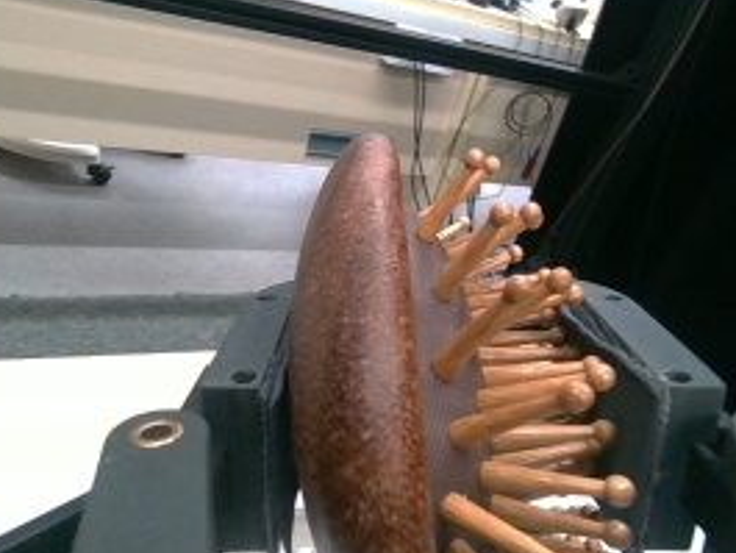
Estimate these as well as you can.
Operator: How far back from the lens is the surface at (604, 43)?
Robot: 119 centimetres
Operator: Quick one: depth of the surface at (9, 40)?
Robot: 108 centimetres
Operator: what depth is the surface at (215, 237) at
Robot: 166 centimetres
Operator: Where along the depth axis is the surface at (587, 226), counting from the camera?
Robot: 134 centimetres
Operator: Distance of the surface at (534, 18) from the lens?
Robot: 149 centimetres
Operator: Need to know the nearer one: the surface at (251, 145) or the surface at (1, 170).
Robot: the surface at (251, 145)
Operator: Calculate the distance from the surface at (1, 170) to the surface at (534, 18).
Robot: 146 centimetres
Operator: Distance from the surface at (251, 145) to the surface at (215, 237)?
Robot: 38 centimetres
